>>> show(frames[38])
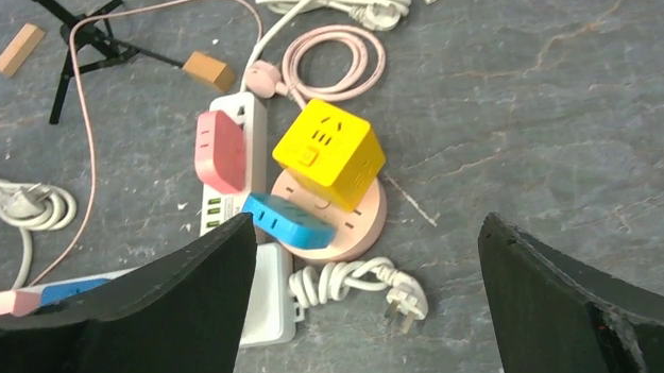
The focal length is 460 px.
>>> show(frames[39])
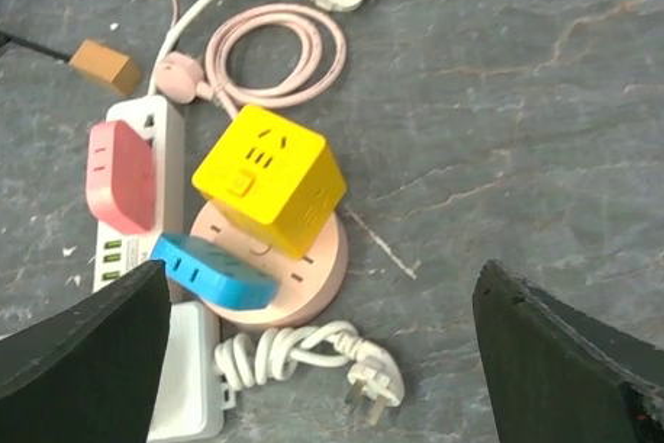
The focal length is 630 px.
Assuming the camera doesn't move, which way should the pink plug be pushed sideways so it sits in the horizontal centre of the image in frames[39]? right
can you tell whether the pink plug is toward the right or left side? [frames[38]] left
